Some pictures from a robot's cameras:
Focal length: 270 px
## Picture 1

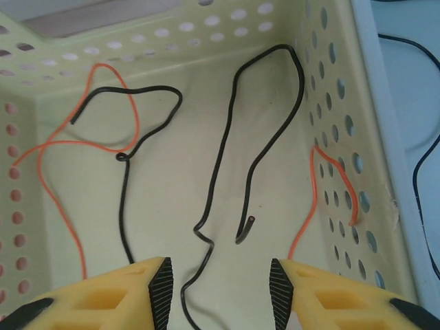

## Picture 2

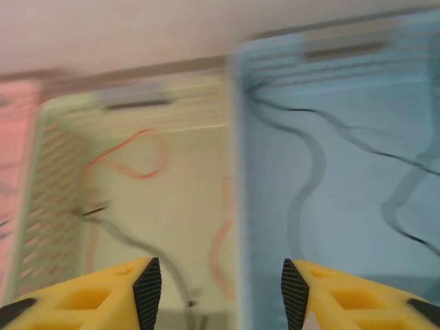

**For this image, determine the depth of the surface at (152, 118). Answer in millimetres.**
310

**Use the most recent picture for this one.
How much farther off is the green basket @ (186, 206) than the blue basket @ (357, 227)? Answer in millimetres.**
44

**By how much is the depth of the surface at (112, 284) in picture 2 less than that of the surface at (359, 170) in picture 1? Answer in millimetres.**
30

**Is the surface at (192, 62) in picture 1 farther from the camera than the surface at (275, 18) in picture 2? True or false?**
False.

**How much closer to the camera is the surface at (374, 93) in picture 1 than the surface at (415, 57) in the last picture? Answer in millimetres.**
166

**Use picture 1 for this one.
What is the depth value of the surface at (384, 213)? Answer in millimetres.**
89

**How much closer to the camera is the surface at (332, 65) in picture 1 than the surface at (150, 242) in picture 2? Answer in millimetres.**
198

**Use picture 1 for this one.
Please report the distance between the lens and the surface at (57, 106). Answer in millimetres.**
197

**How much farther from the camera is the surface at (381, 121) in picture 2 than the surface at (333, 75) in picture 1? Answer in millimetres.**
174

